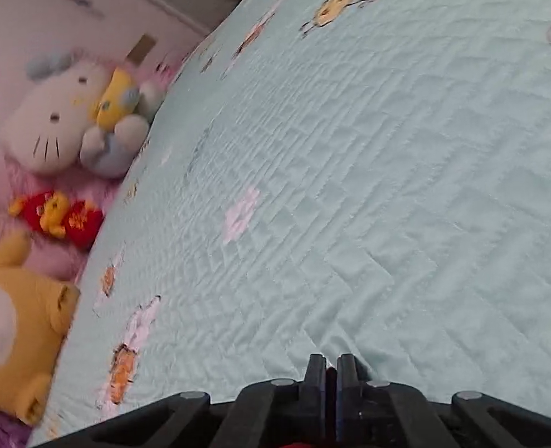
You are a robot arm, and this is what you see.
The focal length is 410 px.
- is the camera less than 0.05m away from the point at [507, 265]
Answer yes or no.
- no
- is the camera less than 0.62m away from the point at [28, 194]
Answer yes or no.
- no
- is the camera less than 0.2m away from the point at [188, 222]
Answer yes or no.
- no
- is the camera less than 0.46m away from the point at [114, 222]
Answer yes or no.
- no
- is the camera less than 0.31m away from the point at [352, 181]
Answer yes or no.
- yes
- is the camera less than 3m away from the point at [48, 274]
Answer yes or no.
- yes
